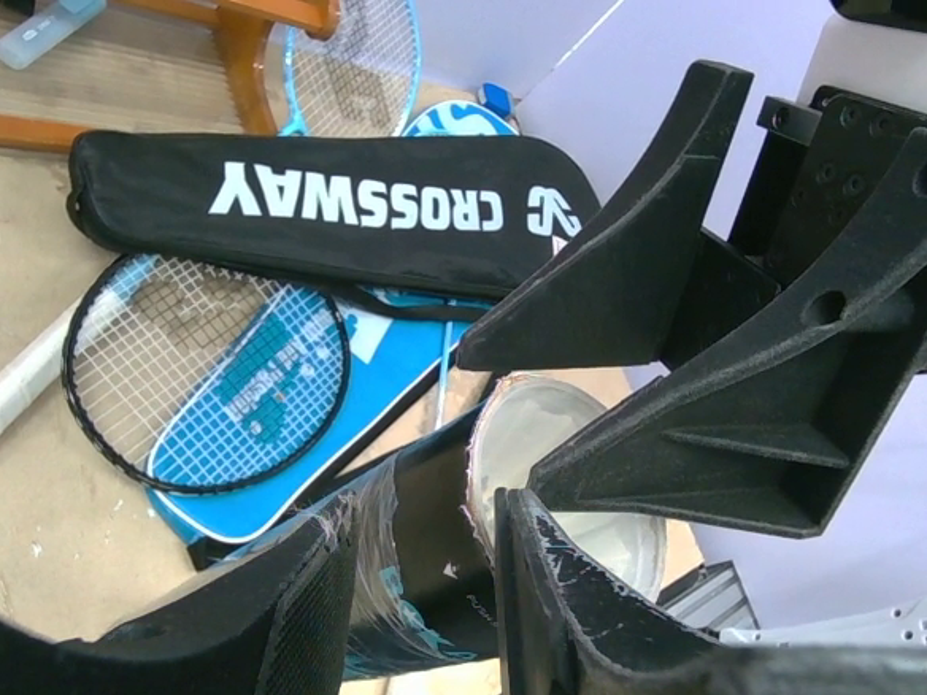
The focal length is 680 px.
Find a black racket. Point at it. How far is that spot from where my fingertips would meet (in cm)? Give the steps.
Where the fingertips would meet: at (440, 503), depth ~ 14.8 cm
Black racket: at (207, 348), depth ~ 52.4 cm
Ahead = object depth - fingertip depth = 52.4 - 14.8 = 37.6 cm
Right of the fingertips ~ -20.0 cm
Down from the fingertips ~ -5.5 cm
Total distance = sqrt(ahead**2 + right**2 + down**2) = sqrt(37.6**2 + (-20.0)**2 + (-5.5)**2) = 42.9 cm
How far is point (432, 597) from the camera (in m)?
0.167
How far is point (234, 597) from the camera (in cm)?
8.5
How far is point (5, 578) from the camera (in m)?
0.409
